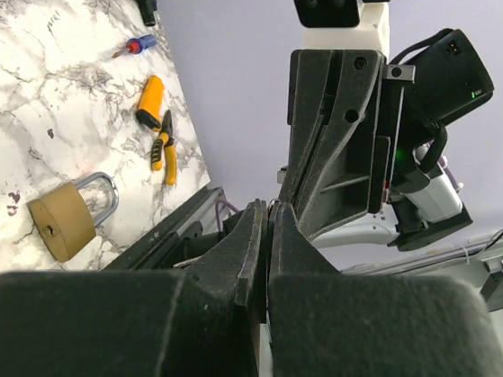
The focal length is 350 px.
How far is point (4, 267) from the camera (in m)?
0.244
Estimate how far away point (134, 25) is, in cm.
59.3
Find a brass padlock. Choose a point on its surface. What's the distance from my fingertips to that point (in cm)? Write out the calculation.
Where the fingertips would meet: pixel (271, 210), depth: about 14.9 cm
Brass padlock: pixel (65, 223), depth: about 28.8 cm
Ahead = object depth - fingertip depth = 28.8 - 14.9 = 13.9 cm
Right of the fingertips: about -17.7 cm
Down from the fingertips: about 2.9 cm
Distance = sqrt(ahead^2 + right^2 + down^2) = sqrt(13.9^2 + (-17.7)^2 + 2.9^2) = 22.7 cm
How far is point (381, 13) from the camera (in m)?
0.220
